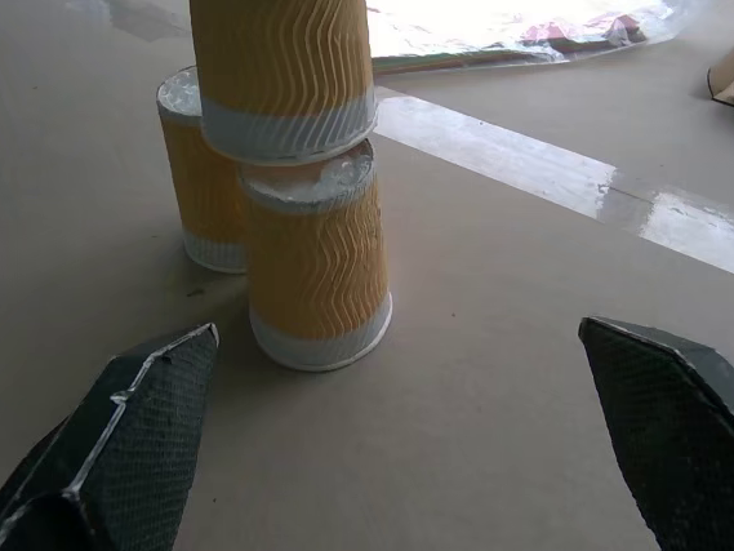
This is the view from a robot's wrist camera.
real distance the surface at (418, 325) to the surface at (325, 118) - 11.1 centimeters
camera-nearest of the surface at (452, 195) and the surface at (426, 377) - the surface at (426, 377)
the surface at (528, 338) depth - 23.1 centimeters
